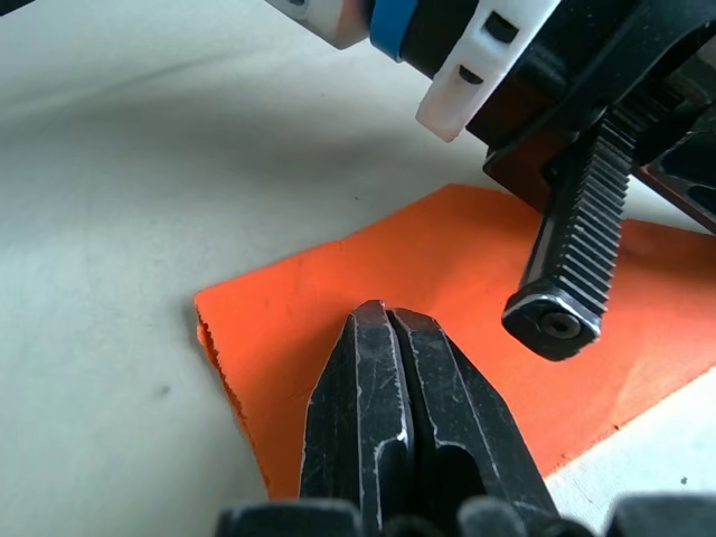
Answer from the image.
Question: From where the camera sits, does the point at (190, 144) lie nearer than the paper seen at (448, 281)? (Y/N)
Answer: N.

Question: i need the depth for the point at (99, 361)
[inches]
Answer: 4.1 in.

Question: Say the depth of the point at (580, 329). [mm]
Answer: 64 mm.

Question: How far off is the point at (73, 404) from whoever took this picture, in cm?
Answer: 10.0 cm.

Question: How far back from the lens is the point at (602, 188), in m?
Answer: 0.081 m.

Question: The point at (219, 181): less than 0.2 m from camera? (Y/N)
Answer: Y.

